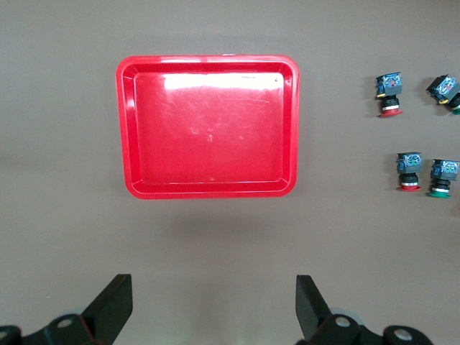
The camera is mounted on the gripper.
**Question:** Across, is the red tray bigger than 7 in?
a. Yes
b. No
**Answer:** a.

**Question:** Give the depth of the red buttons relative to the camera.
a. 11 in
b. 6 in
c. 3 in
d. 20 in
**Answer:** d.

